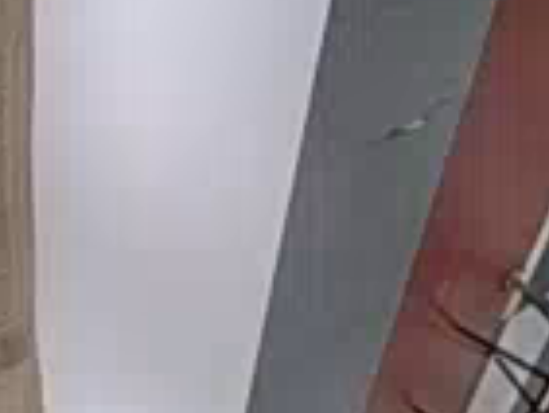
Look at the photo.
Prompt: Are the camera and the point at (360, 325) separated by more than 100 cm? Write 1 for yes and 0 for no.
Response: 1

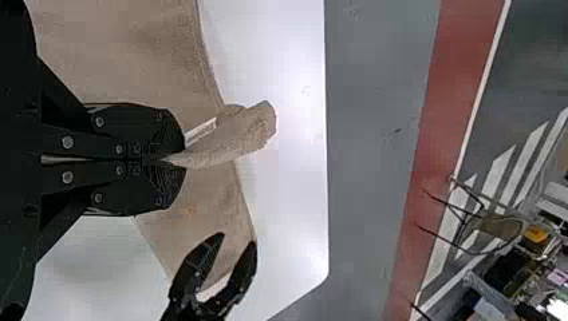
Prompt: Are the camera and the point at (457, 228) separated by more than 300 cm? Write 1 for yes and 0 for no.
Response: 1

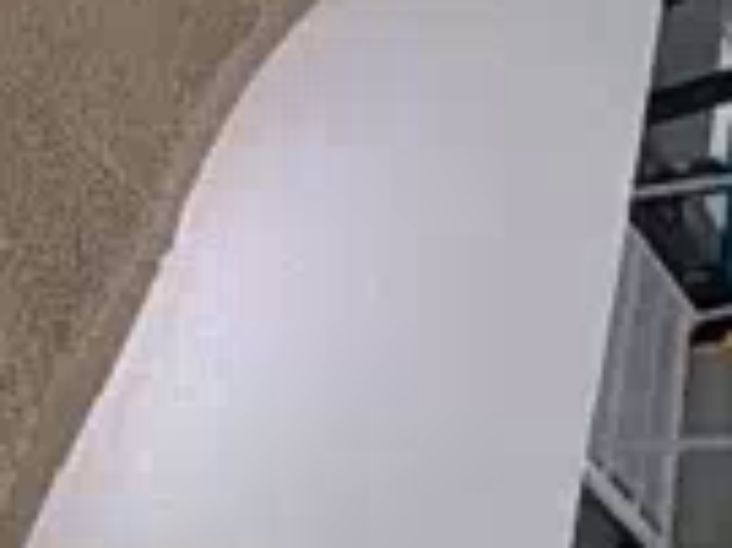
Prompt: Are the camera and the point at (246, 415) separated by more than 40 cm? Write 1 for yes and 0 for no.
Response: 0

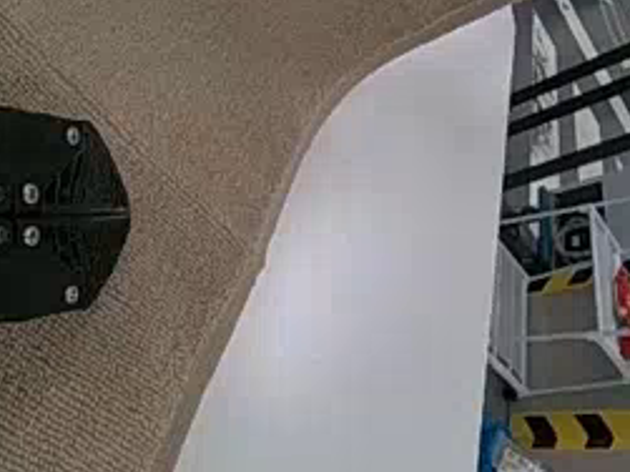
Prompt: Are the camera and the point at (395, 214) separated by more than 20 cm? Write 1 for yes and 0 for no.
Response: 1

